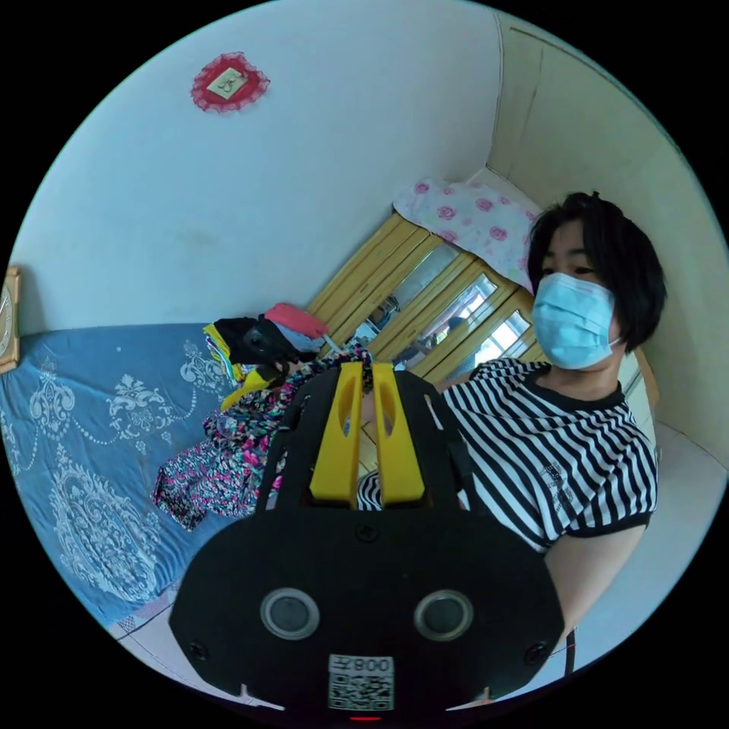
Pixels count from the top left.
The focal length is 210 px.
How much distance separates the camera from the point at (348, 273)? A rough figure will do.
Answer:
2.1 m
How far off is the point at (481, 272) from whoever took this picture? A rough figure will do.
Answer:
1.7 m
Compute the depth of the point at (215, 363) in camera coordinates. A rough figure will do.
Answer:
1.2 m
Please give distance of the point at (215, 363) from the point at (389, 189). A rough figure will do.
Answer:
2.0 m
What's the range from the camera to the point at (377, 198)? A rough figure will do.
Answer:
1.5 m
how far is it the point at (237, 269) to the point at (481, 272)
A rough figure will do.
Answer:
2.0 m
